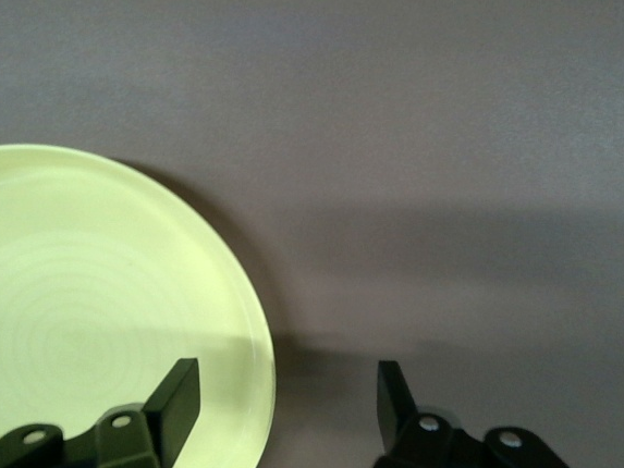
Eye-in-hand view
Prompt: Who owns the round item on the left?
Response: Can't tell from the photo

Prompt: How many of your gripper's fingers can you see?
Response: I can see two gripper fingers.

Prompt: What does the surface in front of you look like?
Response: A plain, smooth grey surface

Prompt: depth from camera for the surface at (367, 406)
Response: 19.0 centimetres.

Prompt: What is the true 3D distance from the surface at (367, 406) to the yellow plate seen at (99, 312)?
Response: 12.5 centimetres.

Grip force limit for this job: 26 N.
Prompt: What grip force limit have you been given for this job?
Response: The grip force limit is 26 N.

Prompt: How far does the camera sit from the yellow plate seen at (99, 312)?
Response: 18.3 centimetres.

